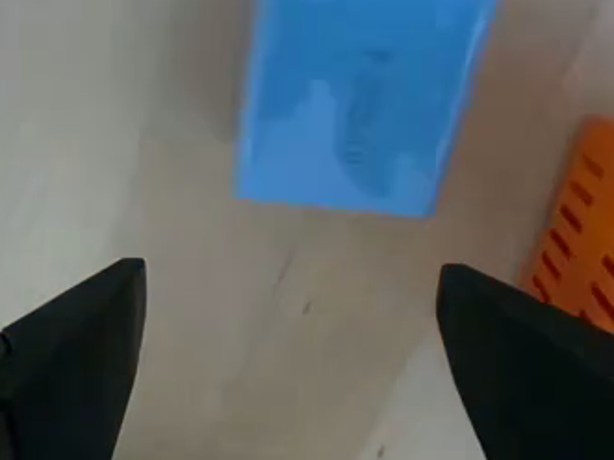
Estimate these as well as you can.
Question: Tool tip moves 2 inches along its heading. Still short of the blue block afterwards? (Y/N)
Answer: N

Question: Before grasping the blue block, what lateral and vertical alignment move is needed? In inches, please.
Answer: Go 0.6 inches right and 1.5 inches up.

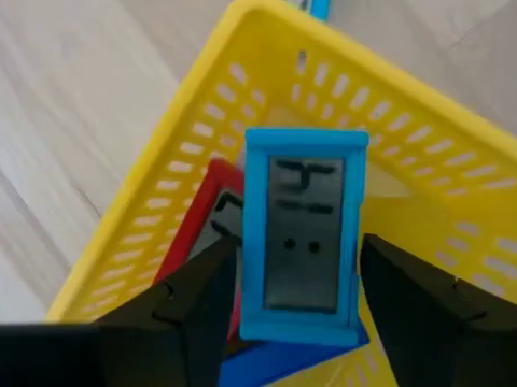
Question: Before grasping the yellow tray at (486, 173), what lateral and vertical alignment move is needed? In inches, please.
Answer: Go 2.1 inches right and 1.0 inches up.

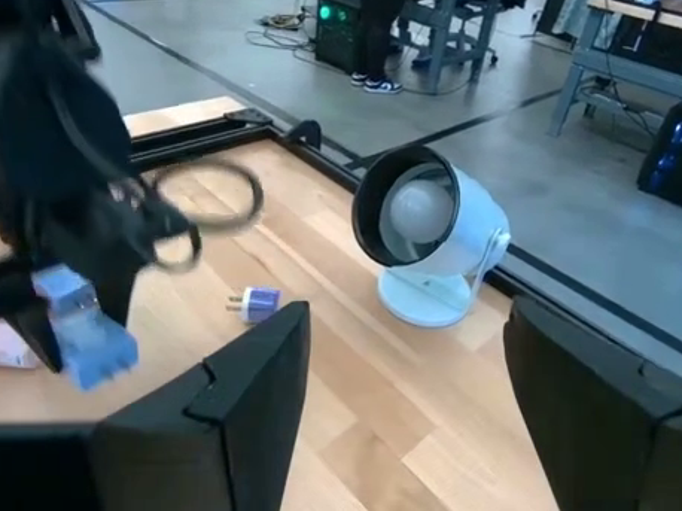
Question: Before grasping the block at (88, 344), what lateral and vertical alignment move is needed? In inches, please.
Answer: Go 8.4 inches left and 5.5 inches down.

